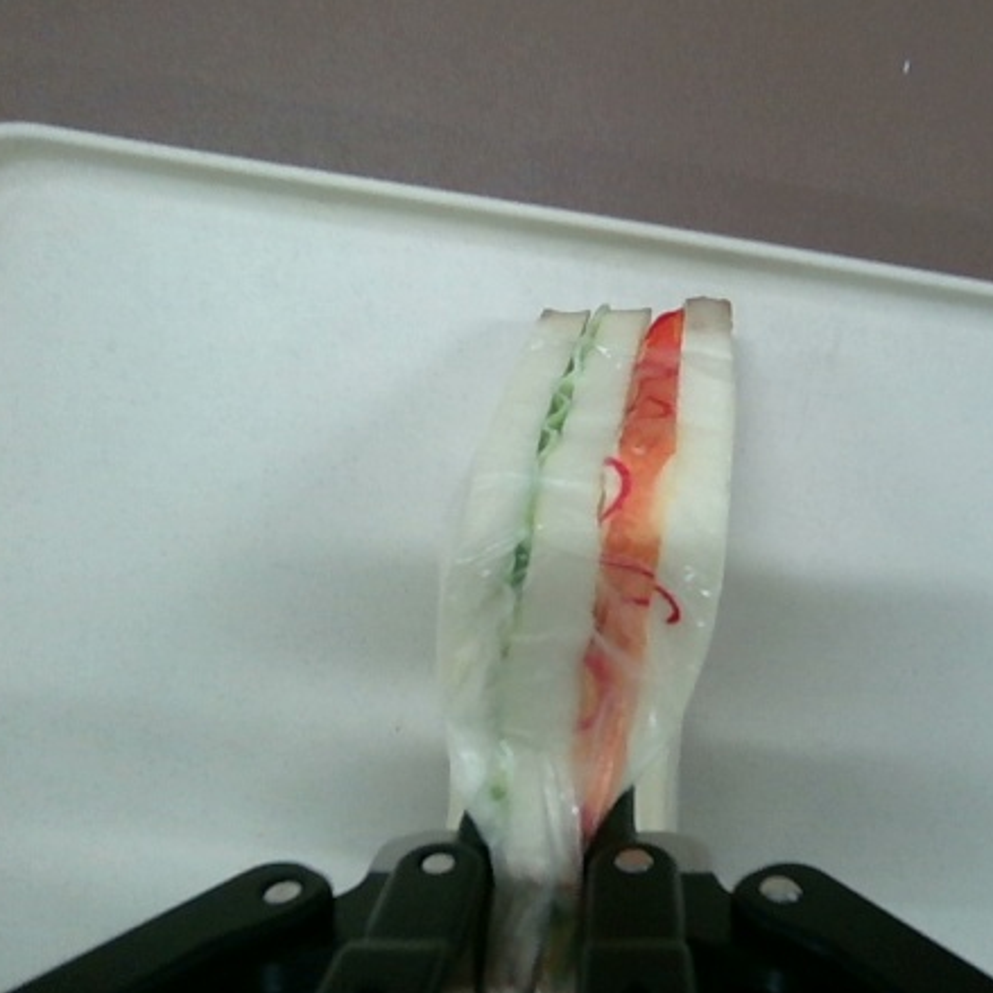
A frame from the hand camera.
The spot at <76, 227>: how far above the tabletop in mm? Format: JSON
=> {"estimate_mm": 0}
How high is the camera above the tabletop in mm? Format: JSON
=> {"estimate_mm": 233}
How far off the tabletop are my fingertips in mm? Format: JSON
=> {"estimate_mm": 74}
